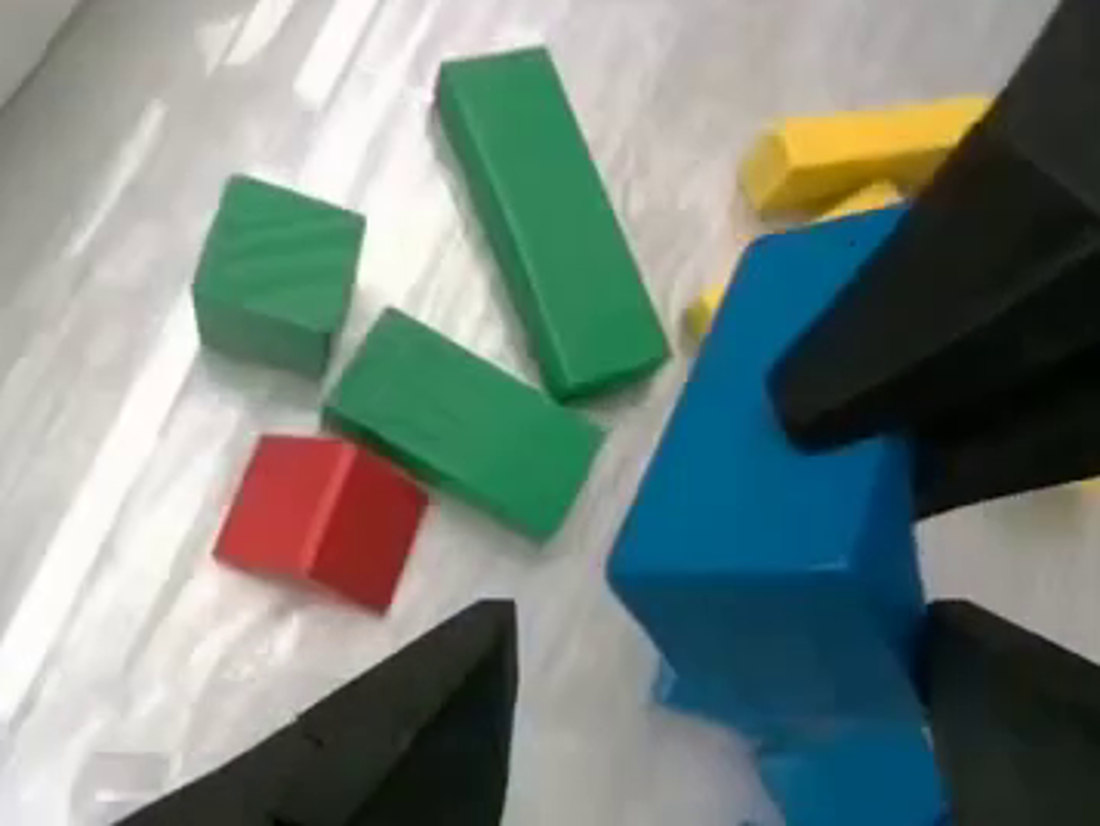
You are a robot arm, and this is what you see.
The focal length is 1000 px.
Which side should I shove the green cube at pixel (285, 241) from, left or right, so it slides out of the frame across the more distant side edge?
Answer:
left
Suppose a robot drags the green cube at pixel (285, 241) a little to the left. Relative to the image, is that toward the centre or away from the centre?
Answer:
away from the centre
